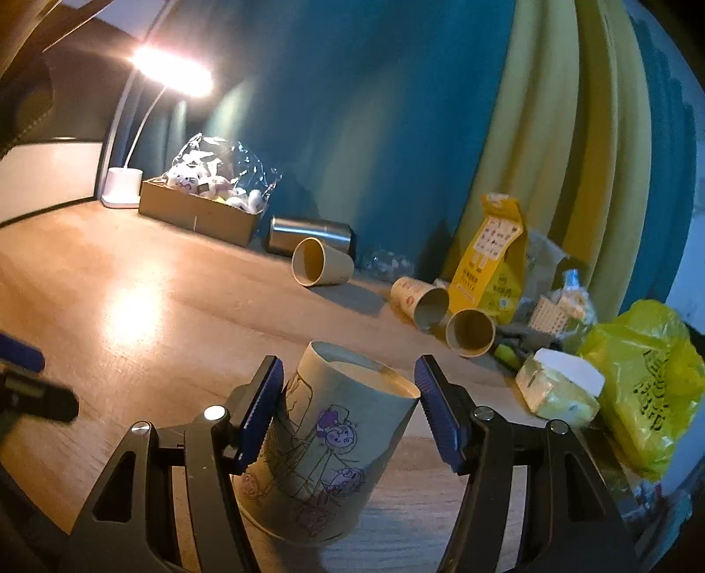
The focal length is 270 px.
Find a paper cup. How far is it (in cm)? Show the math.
Pixel: (317, 263)
Endpoints: (293, 253), (345, 281)
Size in pixels = sqrt((345 - 293)^2 + (281 - 253)^2) = 59 px
Real size ≈ 9.8 cm
Depth = focal length * real size / size in pixels = 270 * 9.8 / 59 = 44.8 cm
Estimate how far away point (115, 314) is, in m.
0.178
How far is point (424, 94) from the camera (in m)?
0.459
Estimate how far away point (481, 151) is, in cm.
53.3
